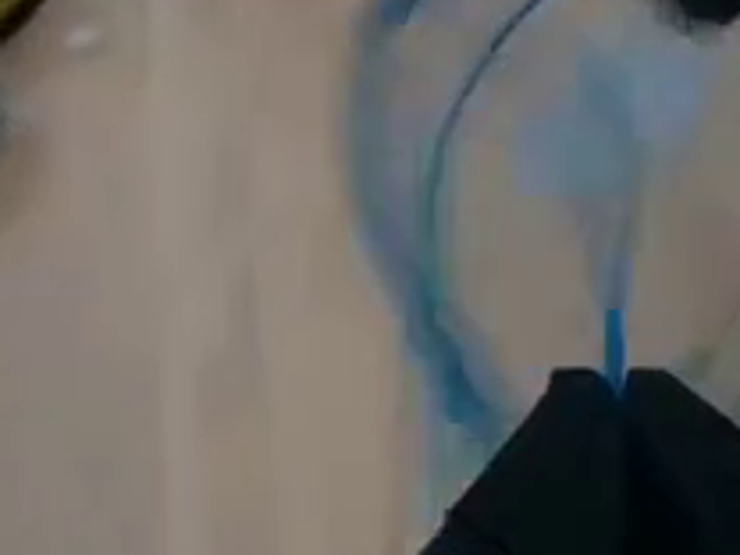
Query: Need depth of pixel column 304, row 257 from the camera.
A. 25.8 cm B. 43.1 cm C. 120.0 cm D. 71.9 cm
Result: B.
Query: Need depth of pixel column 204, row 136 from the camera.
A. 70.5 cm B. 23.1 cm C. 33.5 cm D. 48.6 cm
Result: D.
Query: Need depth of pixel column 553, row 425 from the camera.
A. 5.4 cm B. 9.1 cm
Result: B.
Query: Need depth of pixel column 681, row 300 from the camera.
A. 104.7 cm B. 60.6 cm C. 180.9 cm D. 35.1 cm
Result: D.
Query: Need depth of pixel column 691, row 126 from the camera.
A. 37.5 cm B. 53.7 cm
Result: A.
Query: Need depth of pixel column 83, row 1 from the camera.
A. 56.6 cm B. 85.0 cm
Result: A.
